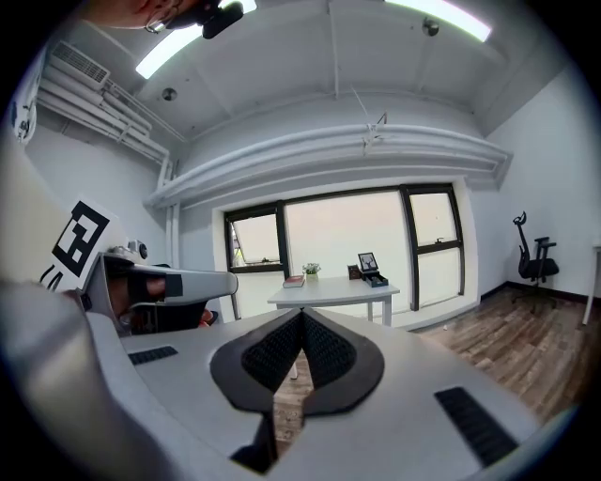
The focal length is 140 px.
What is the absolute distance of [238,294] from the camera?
195.0cm

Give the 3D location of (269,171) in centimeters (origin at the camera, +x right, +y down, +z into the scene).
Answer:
(-39.7, -80.8, 156.1)

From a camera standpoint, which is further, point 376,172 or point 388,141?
point 376,172

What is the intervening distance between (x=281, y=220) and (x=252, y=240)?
0.577 meters

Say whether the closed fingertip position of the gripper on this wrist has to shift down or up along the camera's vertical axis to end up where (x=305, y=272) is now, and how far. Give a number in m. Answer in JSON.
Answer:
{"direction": "down", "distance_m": 0.278}

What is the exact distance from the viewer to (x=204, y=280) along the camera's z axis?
0.104 meters

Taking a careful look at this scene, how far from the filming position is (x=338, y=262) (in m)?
1.783

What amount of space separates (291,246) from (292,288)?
786mm

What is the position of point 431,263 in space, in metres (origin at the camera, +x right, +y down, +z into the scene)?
(1.751, 0.328, 1.540)

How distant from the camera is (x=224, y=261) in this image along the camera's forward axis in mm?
1901

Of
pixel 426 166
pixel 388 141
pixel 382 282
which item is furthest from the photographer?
pixel 426 166

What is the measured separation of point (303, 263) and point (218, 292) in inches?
69.55

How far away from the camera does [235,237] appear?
2.064 m

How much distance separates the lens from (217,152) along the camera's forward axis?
5.462 feet

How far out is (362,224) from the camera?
1762 millimetres

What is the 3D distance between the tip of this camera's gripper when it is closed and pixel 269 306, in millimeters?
2014

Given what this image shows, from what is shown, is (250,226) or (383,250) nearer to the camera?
(383,250)

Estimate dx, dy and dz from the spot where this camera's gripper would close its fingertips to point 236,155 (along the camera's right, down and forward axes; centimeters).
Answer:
(-61.6, -83.2, 102.1)

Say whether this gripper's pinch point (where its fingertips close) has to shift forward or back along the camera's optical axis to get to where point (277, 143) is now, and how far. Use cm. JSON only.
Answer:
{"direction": "forward", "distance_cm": 96.2}

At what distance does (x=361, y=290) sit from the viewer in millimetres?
914

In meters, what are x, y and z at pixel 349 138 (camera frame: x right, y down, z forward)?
(0.404, -0.883, 1.054)

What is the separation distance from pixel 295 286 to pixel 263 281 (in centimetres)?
83.8

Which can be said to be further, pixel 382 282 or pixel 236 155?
pixel 236 155

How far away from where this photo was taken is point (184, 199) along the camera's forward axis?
1.740 m

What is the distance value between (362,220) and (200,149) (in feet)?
8.809

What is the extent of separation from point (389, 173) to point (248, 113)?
2.089 m

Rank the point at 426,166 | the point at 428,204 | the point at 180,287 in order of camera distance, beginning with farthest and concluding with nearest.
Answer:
the point at 428,204
the point at 426,166
the point at 180,287
